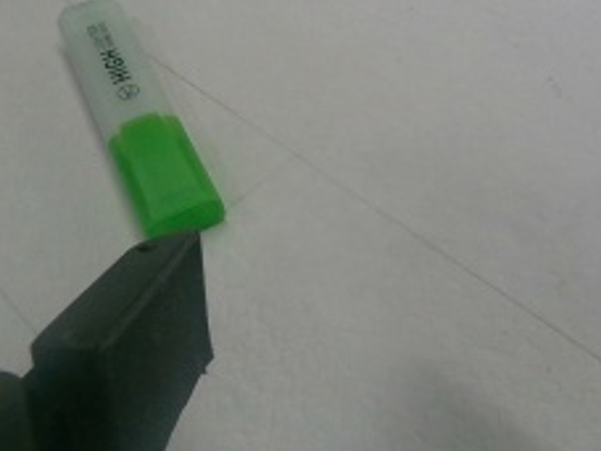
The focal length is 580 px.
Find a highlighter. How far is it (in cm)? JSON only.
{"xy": [170, 185], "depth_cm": 16.9}
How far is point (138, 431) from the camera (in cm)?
7.2
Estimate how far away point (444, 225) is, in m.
0.176
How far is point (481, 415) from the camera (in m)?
0.145
